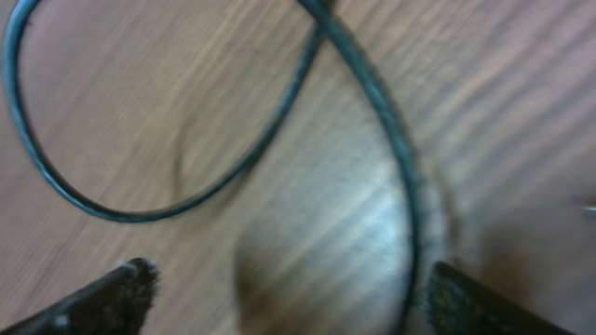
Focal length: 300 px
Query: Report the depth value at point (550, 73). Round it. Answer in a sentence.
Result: From the lens, point (550, 73) is about 4 inches away.
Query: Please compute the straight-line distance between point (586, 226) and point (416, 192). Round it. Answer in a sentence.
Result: The distance of point (586, 226) from point (416, 192) is about 2 inches.
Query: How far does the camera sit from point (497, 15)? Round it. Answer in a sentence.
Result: The distance between the lens and point (497, 15) is 4 inches.
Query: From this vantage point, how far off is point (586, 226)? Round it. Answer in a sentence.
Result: The camera is separated from point (586, 226) by 3 inches.
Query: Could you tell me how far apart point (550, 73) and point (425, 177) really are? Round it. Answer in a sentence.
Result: The 3D distance between point (550, 73) and point (425, 177) comes to 2 inches.
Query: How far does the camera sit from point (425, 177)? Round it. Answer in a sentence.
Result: From the lens, point (425, 177) is about 4 inches away.
